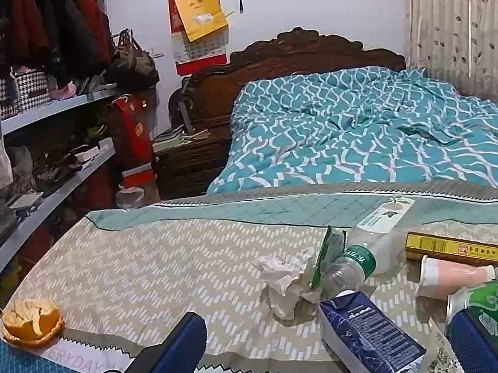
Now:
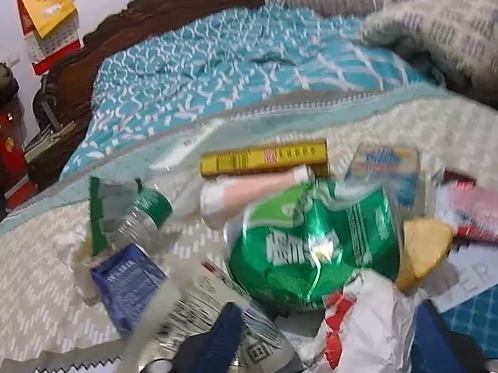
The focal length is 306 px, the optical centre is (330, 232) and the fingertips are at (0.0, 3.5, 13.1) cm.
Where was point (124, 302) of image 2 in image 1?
[371, 338]
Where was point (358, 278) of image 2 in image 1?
out of view
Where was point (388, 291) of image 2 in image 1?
out of view
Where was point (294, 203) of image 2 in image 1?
[493, 295]
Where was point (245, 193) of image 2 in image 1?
[454, 277]
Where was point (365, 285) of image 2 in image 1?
out of view
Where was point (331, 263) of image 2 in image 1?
out of view
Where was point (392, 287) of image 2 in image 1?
out of view
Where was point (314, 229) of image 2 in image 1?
out of view
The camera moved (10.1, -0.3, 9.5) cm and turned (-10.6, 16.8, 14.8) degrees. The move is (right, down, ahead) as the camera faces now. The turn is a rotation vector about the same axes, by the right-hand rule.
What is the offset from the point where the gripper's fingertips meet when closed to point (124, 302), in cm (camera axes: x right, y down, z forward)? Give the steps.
In image 1: (371, 338)
Lens distortion: too large to triangulate
Depth ~ 15.0 cm
Right of the camera ~ -12.4 cm
Down from the camera ~ 4.2 cm
From the fingertips = (right, down, depth) - fingertips = (-12.4, 4.2, 15.0) - (0.0, 3.5, 13.1) = (-12.4, 0.7, 1.9) cm
Between the fingers? no
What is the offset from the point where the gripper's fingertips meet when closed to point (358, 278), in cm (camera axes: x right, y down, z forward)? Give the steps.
In image 1: out of view, so can't triangulate
Depth ~ 14.8 cm
Right of the camera = (x - centre x) * depth / focal length = (358 - 330) * 14.8 / 306 = 1.4 cm
Down from the camera = (y - centre y) * depth / focal length = (278 - 232) * 14.8 / 306 = 2.2 cm
From the fingertips = (right, down, depth) - fingertips = (1.4, 2.2, 14.8) - (0.0, 3.5, 13.1) = (1.4, -1.3, 1.7) cm
Between the fingers? no
